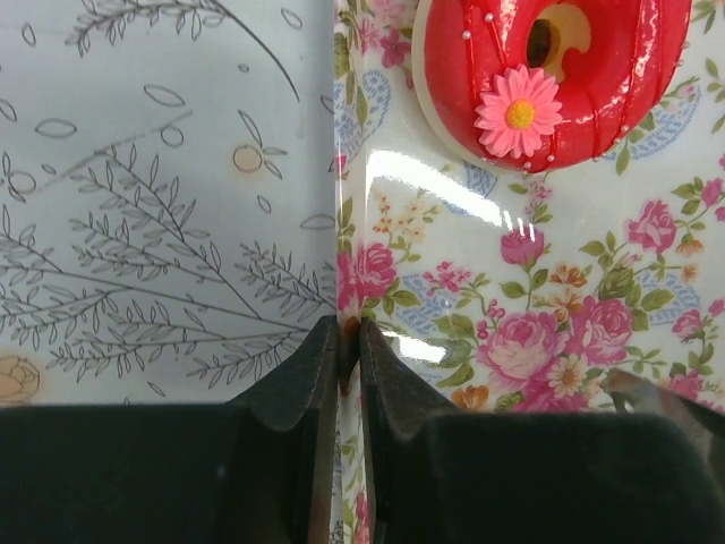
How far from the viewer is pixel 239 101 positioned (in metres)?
0.129

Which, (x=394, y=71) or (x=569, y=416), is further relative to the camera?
(x=394, y=71)

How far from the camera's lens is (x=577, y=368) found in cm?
16.8

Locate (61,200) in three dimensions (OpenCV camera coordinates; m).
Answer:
(-0.087, -0.023, 0.131)

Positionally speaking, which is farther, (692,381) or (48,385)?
(692,381)

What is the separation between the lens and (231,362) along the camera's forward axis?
15.0cm

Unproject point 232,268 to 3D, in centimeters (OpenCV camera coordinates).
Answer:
(-3.9, -0.3, 14.2)

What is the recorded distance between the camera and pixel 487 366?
0.163 metres

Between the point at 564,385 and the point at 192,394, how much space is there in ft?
0.453

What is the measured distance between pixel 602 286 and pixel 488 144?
0.081 metres

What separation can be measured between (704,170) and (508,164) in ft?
0.280

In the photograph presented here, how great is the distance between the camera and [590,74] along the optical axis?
0.113m

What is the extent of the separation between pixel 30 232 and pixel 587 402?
0.204 meters

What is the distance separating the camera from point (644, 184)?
0.150 metres

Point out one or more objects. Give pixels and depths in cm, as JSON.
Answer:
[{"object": "floral tray", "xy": [510, 283], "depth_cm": 15.5}, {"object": "pink daisy", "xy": [519, 112], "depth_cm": 10.9}]

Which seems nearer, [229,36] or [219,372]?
[229,36]

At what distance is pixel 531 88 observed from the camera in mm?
109

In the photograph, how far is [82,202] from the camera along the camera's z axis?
13.2 centimetres
